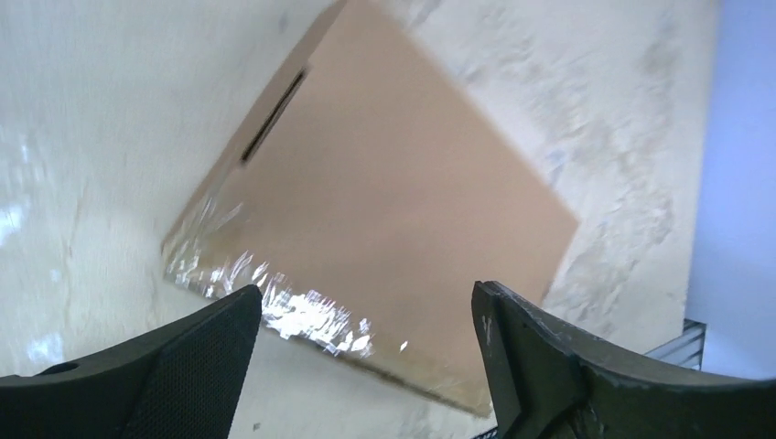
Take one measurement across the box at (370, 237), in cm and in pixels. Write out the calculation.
Physical size ≈ 18.2 cm
Endpoints: (317, 346), (449, 79)
Apparent size = √((449 − 317)² + (346 − 79)²) = 298 px
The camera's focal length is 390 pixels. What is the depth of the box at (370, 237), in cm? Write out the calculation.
Distance = focal length × physical size / apparent size = 390 × 18.2 / 298 = 23.8 cm
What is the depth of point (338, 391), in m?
0.310
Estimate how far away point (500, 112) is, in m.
0.360
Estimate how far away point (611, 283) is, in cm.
49.9
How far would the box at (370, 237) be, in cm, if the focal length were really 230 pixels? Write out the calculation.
Distance = focal length × physical size / apparent size = 230 × 18.2 / 298 = 14.0 cm
